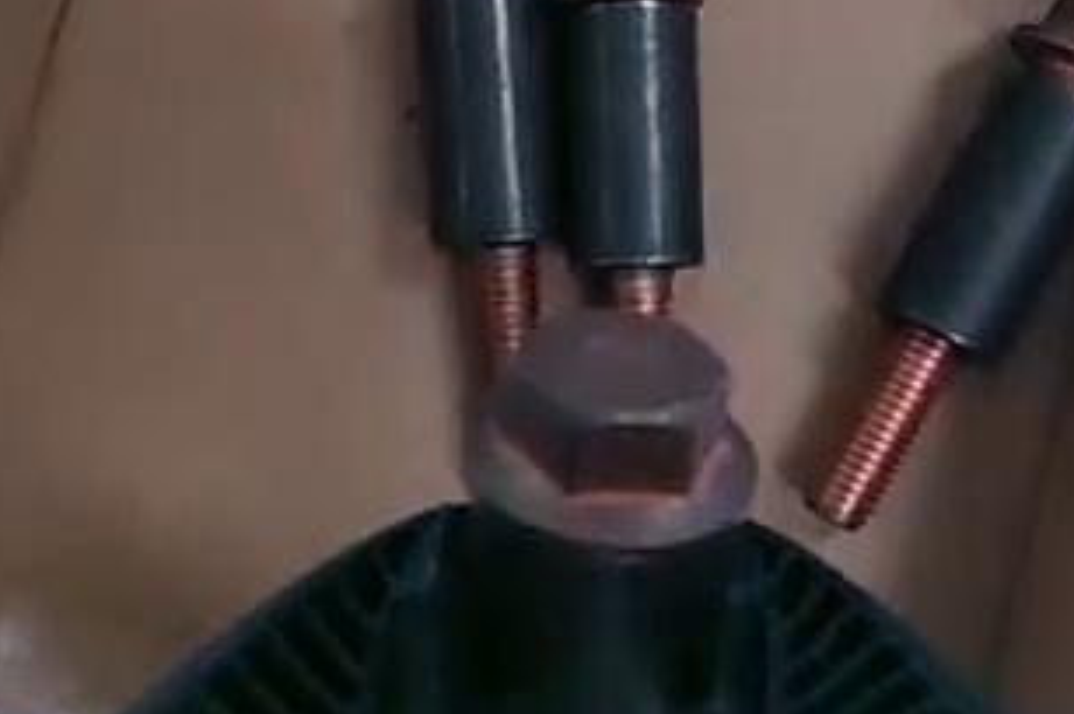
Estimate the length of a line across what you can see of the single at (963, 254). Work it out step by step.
Physical size: about 1.7 cm
Edge pixels: (916, 231), (1037, 292)
Size in pixels = sqrt((1037 - 916)^2 + (292 - 231)^2) = 136 px
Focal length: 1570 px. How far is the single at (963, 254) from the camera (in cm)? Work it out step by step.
Depth = focal length * physical size / size in pixels = 1570 * 1.7 / 136 = 19.6 cm
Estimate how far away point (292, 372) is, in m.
0.218
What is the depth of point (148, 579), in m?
0.217
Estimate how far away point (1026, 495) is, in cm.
20.8
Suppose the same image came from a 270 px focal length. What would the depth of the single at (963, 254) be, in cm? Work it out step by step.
Depth = focal length * physical size / size in pixels = 270 * 1.7 / 136 = 3.4 cm
